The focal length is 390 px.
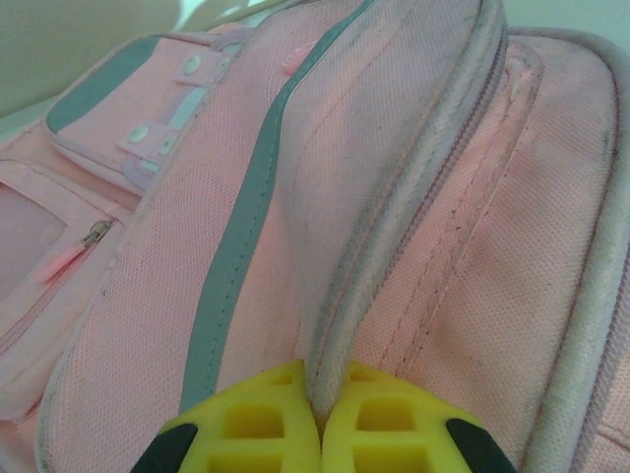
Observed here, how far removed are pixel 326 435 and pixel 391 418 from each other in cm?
1.6

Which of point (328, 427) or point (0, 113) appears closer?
point (328, 427)

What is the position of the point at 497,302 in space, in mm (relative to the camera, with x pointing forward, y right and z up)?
(93, 44, -16)

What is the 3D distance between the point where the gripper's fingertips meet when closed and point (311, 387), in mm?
21

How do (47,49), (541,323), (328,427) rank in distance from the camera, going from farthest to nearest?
(47,49) → (541,323) → (328,427)

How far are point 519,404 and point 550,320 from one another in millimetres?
20

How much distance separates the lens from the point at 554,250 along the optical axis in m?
0.091

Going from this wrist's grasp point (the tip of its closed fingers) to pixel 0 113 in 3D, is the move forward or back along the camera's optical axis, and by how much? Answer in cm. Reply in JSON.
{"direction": "forward", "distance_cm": 24.5}

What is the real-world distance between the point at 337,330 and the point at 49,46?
0.397 metres

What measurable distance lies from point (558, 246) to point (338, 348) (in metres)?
0.060

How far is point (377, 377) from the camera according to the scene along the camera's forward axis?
80 mm

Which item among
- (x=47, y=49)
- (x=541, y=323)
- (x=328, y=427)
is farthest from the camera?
(x=47, y=49)

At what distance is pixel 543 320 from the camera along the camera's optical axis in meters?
0.086

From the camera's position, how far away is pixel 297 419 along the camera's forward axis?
65mm

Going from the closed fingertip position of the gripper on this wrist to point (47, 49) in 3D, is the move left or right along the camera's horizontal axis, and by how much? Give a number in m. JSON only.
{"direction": "left", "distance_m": 0.236}

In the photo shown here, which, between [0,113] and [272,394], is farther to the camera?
[0,113]

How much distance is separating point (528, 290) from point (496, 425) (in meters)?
0.031

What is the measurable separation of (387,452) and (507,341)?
4.4 cm

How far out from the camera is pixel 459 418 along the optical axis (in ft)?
0.210

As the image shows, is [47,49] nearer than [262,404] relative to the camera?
No

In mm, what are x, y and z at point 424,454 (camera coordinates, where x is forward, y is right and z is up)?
(58, 16, -33)

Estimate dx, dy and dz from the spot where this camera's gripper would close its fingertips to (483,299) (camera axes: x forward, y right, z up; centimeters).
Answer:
(0.1, 4.0, 1.9)

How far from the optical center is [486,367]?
8.8cm

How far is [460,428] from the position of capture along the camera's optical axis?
2.41 inches

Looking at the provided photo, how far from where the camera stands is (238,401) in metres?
0.071

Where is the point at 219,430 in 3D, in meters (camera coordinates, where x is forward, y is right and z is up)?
(0.062, -0.016, -0.032)

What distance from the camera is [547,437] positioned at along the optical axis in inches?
3.00
